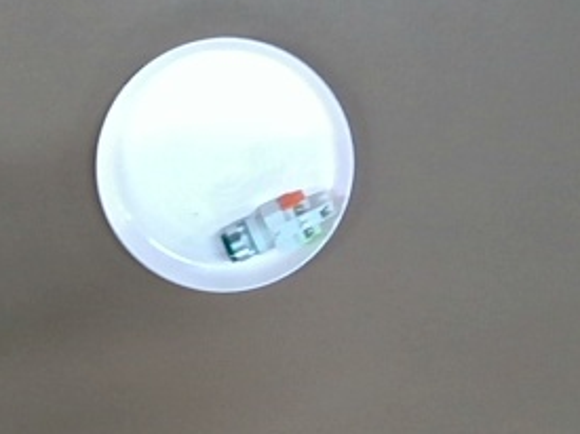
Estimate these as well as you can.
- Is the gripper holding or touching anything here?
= No gripper is in view to tell
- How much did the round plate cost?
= The photo can't show that
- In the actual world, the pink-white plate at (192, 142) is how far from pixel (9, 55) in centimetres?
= 14.6
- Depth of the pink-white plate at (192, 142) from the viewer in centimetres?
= 59.5
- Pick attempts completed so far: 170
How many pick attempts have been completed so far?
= So far, 170 pick attempts have been completed.
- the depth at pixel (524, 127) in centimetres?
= 62.6
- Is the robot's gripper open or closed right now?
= Can't tell, no gripper is visible
